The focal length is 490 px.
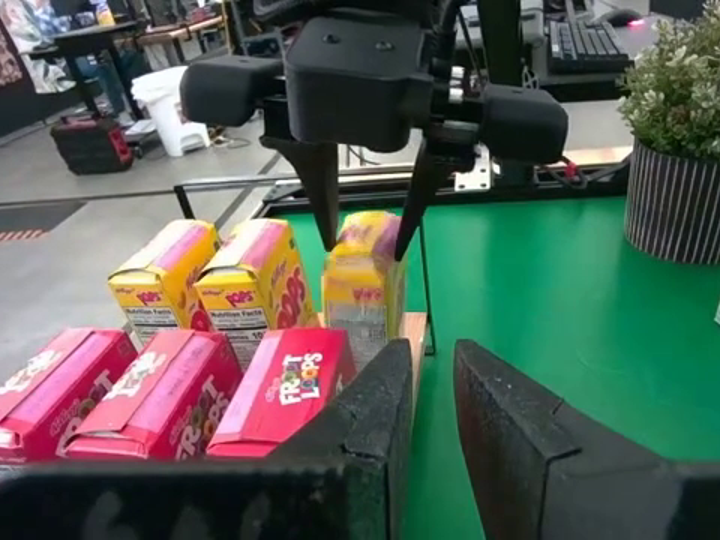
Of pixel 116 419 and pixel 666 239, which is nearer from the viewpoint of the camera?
pixel 116 419

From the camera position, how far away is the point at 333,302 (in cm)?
28.4

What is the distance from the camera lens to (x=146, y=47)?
4.558 m

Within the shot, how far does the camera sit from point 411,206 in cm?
26.2

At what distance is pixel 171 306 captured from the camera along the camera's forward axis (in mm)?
314

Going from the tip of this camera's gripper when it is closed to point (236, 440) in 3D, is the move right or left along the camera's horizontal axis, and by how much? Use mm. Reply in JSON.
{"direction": "left", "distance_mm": 64}

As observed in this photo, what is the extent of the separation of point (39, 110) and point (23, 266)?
3.731 m

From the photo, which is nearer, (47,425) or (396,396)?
(396,396)

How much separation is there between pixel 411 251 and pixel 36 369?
42.7cm

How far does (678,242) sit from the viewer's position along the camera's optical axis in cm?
48.2

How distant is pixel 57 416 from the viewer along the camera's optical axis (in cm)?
22.5

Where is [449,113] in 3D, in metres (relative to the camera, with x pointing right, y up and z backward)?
(0.044, 0.077, -0.238)

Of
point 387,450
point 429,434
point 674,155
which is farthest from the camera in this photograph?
point 674,155

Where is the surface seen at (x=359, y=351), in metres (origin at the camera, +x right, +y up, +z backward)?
(0.000, -0.050, -0.298)

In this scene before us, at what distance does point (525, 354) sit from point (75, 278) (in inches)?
108.07

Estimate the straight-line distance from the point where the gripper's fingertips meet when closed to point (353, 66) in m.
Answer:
0.111

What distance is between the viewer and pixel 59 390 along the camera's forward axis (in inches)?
9.07

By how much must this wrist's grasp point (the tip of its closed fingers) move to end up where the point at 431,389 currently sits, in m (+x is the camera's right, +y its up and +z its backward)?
(0.045, -0.081, -0.301)

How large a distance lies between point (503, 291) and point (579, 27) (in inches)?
38.29

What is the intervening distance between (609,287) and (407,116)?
39.0cm

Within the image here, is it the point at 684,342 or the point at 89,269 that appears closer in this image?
the point at 684,342

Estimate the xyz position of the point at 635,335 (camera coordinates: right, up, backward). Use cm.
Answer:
(24.7, -5.8, -41.9)

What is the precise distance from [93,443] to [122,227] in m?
3.192

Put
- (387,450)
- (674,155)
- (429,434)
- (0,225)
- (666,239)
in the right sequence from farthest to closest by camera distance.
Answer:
(0,225)
(666,239)
(674,155)
(429,434)
(387,450)

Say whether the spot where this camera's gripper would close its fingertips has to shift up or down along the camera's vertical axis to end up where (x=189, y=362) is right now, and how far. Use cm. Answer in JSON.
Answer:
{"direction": "down", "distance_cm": 2.3}

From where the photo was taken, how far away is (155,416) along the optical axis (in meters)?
0.204

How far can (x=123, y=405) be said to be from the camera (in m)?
0.207
